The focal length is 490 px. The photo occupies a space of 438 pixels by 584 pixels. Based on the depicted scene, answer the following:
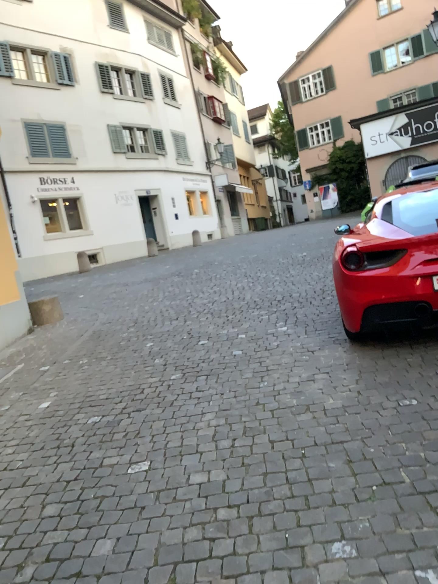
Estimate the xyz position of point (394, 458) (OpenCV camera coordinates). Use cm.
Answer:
(87, 86, 241)

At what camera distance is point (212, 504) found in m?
2.32

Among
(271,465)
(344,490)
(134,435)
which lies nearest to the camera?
(344,490)

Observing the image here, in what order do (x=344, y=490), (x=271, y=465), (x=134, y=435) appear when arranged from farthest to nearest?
(x=134, y=435)
(x=271, y=465)
(x=344, y=490)

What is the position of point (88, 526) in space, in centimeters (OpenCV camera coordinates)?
(-62, 115, 233)

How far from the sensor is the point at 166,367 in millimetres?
4660

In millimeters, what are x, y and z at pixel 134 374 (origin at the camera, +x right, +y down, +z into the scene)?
(-789, 838, 4617)

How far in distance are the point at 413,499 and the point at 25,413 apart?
3113 mm

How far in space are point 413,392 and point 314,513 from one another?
1.29m

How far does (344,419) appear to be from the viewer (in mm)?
2893

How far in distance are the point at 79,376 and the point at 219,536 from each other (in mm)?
3075

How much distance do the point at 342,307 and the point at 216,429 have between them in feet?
5.12

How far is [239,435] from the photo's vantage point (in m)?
2.96

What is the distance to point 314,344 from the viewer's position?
4395 mm

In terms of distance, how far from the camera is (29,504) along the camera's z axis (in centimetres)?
262

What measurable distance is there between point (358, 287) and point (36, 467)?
2.56 meters

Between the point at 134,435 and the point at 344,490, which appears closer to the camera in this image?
the point at 344,490

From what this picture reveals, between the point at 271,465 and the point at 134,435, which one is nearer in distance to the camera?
the point at 271,465

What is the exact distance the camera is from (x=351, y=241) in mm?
3967

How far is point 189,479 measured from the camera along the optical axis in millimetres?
2576

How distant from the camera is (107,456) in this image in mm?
3014

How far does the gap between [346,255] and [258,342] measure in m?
1.36
